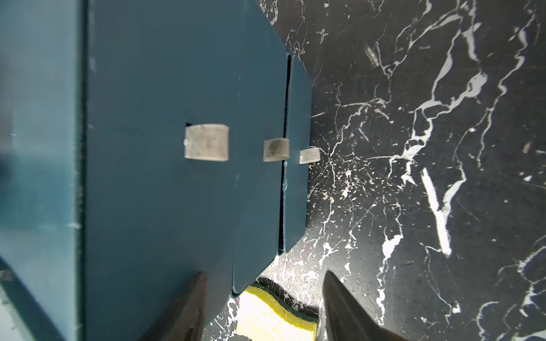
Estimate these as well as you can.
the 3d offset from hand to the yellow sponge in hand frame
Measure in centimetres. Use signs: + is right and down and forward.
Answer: (+0.3, +19.2, +8.4)
